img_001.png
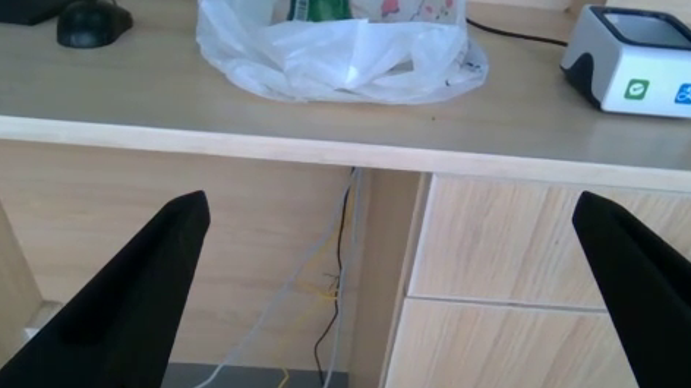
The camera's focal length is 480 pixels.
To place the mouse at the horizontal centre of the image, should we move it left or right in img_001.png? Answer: Right
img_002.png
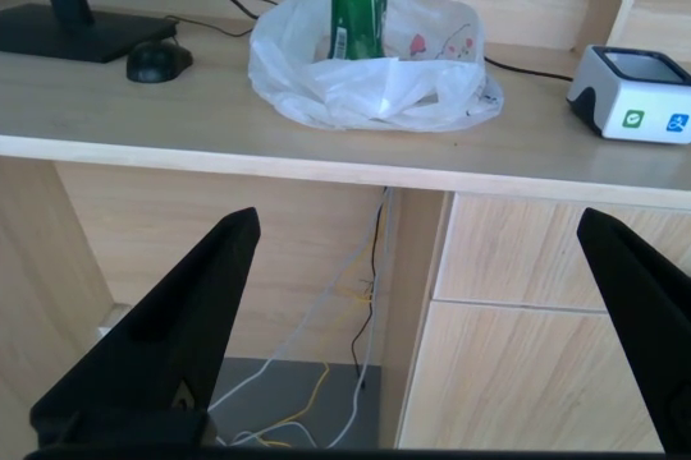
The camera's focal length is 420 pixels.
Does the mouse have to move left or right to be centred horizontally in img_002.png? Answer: Right
